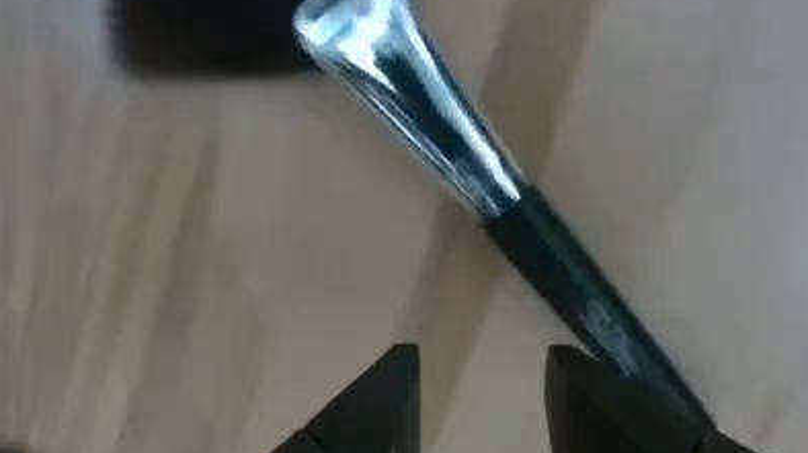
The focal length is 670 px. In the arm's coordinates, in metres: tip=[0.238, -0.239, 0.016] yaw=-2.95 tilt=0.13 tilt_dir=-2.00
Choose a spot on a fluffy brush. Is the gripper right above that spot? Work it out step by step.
Fluffy brush: pixel (443, 130)
Spot straight below the gripper: (468, 329)
Offset right in the picture ≈ -0.006 m
Offset up in the picture ≈ 0.040 m
Picture right, in the arm's axes = (cos(yaw), sin(yaw)) = (cos(-2.95), sin(-2.95)) = (-0.982, -0.190)
Picture up, in the arm's axes = (-sin(yaw), cos(yaw)) = (0.190, -0.982)
Move = offset right * picture right + offset up * picture up = -0.006 * (-0.982, -0.190) + 0.040 * (0.190, -0.982) = (0.013, -0.038) m
Goal = tip + move = (0.238, -0.239) + (0.013, -0.038) = (0.251, -0.277) m
Distance to move = sqrt(0.013^2 + (-0.038)^2) = 0.040 m
Lined up (within 0.02 m)? 0.040 >= 0.02, so no
